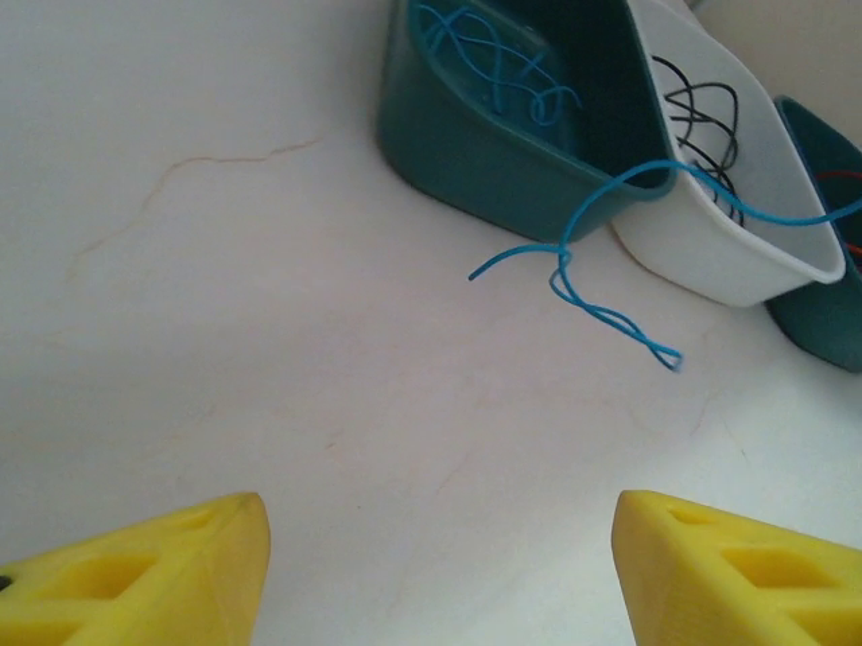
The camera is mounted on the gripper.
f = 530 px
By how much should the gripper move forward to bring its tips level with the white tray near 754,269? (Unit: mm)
approximately 234 mm

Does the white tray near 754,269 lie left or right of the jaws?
right

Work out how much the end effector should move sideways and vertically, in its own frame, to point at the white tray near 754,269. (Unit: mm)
193 mm to the right; 38 mm down

